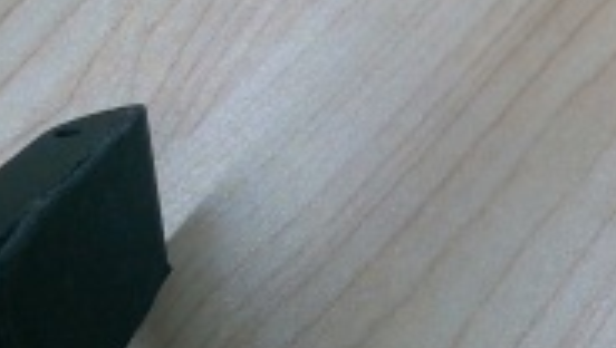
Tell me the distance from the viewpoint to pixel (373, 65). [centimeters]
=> approximately 11.4 centimeters
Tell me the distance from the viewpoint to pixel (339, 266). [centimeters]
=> approximately 10.2 centimeters
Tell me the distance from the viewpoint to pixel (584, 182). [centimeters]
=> approximately 10.2 centimeters
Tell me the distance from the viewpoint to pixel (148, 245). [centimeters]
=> approximately 9.0 centimeters
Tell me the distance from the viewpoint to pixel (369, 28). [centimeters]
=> approximately 11.6 centimeters
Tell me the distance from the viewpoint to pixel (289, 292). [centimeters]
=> approximately 10.1 centimeters
